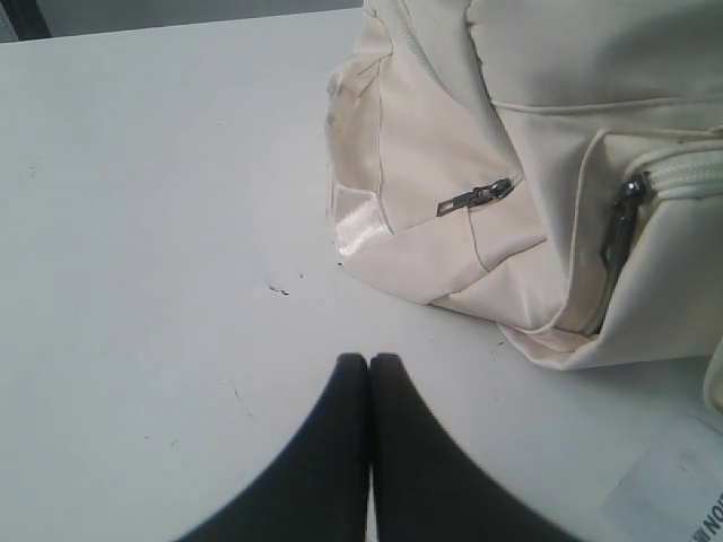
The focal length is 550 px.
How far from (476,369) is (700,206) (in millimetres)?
133

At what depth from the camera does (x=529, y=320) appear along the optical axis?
247mm

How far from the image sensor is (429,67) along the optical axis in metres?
0.219

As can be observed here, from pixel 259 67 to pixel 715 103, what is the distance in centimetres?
45.8

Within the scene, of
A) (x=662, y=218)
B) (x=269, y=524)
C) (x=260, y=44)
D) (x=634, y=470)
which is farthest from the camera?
(x=260, y=44)

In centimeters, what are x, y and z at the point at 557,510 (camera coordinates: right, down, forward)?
(7.7, 10.3, 21.8)

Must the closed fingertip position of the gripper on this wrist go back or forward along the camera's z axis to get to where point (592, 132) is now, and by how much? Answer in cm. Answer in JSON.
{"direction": "forward", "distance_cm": 5.9}

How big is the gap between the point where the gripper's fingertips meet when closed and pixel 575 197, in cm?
11.2

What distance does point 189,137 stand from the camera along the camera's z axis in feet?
1.506

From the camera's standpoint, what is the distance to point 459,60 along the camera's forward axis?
7.81 inches

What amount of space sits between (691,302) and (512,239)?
0.238ft

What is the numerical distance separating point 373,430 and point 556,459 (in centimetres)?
17.6

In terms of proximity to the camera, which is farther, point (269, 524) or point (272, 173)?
point (272, 173)

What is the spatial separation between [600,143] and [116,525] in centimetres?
22.9

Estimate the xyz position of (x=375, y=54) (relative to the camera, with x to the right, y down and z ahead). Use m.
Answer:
(0.012, -0.147, 0.430)

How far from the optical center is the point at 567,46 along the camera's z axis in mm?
175

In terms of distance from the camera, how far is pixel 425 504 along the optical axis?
2.60 inches

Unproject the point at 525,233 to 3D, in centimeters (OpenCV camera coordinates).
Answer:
(7.2, -0.6, 24.1)

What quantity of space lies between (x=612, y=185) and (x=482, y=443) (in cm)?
12.4

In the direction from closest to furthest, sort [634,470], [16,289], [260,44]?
[634,470]
[16,289]
[260,44]

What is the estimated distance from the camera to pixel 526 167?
19.7 cm

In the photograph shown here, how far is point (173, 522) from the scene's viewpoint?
0.223 m

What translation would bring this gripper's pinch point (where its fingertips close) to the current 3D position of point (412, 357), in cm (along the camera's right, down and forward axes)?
(2.5, 2.4, 15.8)

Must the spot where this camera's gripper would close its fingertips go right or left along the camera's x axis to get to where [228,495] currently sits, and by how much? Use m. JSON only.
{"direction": "left", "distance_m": 0.055}

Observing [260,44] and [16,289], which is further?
[260,44]

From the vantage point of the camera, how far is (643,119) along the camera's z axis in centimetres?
17.6

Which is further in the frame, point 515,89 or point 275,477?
point 515,89
